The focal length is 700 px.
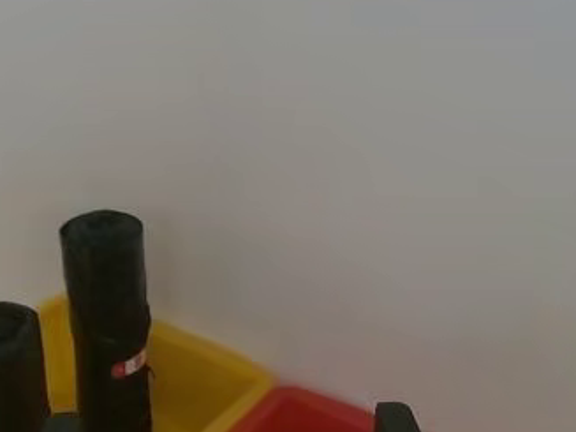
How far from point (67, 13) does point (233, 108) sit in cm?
12.6

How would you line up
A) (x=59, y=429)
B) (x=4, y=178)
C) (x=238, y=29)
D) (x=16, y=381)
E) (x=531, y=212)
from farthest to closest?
(x=4, y=178) → (x=238, y=29) → (x=531, y=212) → (x=16, y=381) → (x=59, y=429)

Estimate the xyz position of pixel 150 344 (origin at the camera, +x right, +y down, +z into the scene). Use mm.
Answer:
(-91, 85, 447)

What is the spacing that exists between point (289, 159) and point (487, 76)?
0.345 ft

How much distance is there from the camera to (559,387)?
33.6 centimetres

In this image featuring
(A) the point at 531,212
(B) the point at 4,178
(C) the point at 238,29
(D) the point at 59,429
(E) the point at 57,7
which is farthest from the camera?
(B) the point at 4,178

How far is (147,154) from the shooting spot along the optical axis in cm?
41.8

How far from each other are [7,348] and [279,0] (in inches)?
8.05

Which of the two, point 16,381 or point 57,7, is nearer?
point 16,381

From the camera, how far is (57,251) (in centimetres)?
49.4

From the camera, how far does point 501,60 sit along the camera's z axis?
30.7 centimetres

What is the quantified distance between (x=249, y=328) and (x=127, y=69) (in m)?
0.171

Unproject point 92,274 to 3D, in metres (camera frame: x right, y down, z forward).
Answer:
(-0.104, 0.031, 0.360)

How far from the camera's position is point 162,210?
428 millimetres

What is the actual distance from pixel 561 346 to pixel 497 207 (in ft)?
0.231

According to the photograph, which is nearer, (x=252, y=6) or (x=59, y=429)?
(x=59, y=429)

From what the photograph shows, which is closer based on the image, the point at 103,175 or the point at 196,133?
the point at 196,133

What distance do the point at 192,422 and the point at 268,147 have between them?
191 mm

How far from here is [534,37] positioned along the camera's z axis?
0.299 metres

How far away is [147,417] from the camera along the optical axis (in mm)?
425

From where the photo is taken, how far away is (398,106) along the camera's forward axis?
0.333 metres

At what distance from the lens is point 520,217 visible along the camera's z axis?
0.323m

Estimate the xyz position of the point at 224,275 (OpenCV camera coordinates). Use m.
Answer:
(-0.039, 0.037, 0.420)
